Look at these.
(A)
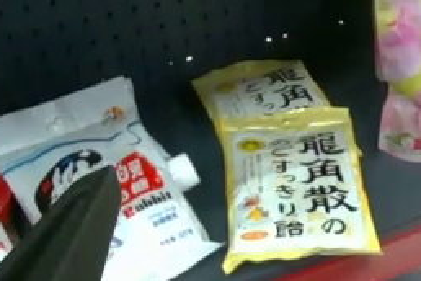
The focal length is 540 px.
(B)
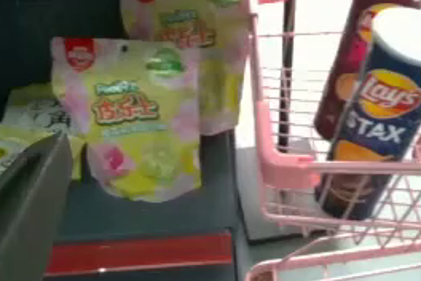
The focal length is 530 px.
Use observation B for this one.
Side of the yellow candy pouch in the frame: left.
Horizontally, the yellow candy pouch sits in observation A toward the right.
